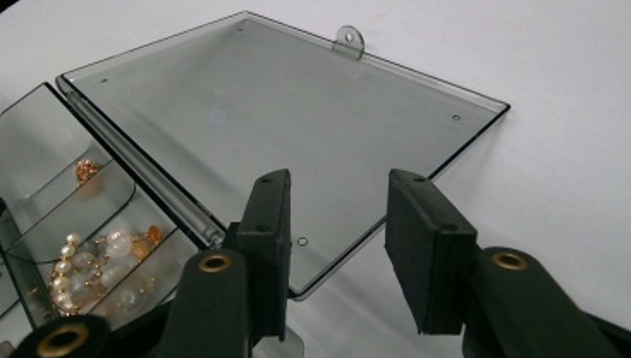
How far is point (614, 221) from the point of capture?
127mm

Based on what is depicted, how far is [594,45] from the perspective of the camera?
0.557ft

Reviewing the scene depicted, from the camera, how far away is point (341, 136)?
17.7 centimetres

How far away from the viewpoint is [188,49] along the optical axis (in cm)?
25.4

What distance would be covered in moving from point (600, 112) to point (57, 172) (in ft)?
0.89

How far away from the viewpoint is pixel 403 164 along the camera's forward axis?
160 millimetres

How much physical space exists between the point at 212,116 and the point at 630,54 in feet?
0.66

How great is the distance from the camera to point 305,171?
0.559 feet

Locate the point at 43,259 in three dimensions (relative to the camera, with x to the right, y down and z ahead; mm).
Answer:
(-121, 36, 163)

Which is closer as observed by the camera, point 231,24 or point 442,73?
point 442,73

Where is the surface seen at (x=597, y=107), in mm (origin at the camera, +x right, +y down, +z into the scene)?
(114, -29, 153)

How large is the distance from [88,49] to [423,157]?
28.0 cm

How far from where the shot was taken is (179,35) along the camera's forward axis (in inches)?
10.52

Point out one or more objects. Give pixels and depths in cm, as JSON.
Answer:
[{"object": "lid", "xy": [287, 107], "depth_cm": 19.7}]

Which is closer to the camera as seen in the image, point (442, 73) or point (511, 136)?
point (511, 136)

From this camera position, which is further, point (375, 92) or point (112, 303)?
point (375, 92)

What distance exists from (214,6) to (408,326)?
10.27 inches

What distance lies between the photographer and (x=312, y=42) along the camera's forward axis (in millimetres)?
223
